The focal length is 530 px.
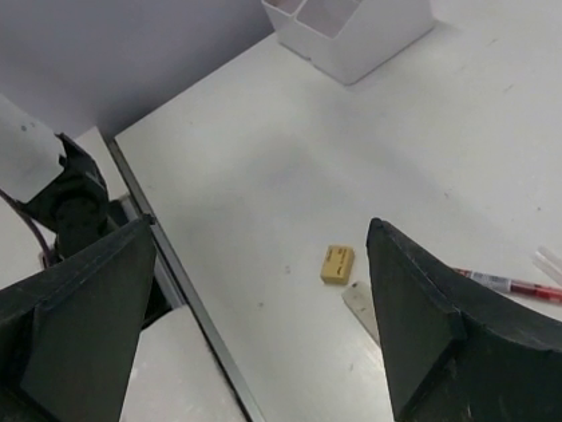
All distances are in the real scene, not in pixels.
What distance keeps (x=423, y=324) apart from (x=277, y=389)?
13.95 inches

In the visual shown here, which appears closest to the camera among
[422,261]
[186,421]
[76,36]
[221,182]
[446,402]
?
[446,402]

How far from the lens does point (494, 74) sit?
1.824ft

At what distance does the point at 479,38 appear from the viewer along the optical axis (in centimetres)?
60.3

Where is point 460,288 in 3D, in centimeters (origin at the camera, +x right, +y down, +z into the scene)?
(3.2, 1.4, 9.5)

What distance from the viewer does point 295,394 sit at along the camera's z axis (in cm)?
41.7

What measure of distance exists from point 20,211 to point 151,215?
0.565 ft

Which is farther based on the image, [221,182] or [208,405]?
[221,182]

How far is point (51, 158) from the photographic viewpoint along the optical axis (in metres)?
0.452

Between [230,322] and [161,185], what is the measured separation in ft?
0.769

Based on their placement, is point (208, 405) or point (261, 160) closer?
point (208, 405)

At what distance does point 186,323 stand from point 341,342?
0.149 m

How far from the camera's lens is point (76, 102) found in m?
0.751

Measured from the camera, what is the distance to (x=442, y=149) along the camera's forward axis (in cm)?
51.6

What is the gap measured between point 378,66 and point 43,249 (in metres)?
0.459

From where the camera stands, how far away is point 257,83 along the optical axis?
0.711 m

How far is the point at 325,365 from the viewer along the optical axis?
42.2 cm

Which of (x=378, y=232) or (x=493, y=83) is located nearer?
(x=378, y=232)

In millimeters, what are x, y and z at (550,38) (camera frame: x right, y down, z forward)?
(296, -189, 558)

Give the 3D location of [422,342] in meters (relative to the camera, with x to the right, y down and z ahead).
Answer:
(0.025, 0.023, 0.094)

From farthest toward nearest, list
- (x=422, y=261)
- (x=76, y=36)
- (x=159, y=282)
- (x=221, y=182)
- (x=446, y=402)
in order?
(x=76, y=36), (x=221, y=182), (x=159, y=282), (x=422, y=261), (x=446, y=402)

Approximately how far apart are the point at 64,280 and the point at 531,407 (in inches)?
3.10

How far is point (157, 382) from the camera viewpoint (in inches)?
18.29
